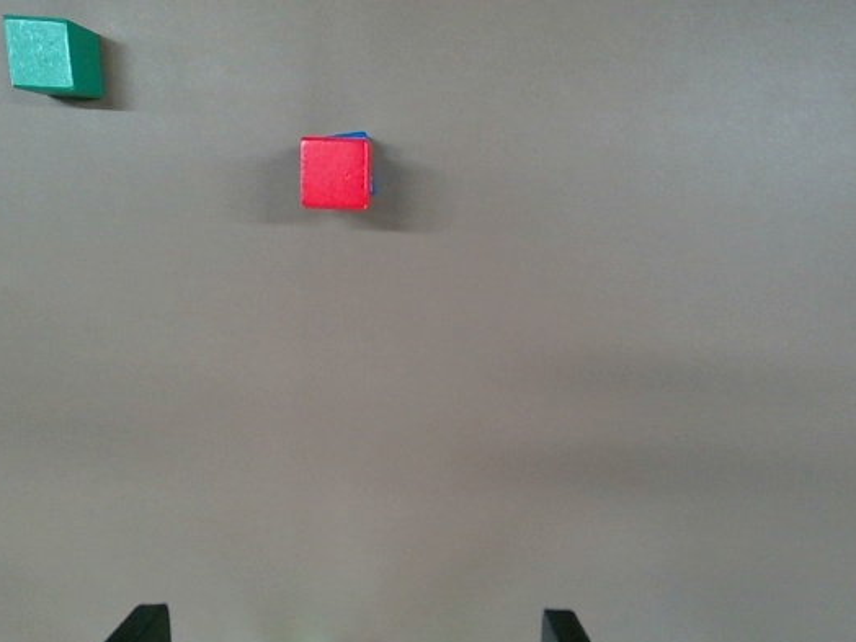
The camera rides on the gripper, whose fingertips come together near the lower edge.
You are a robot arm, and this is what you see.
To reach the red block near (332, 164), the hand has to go left.
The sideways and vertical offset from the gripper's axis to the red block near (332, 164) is 4.0 cm to the left and 19.4 cm up.
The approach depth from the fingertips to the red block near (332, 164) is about 32.9 cm.
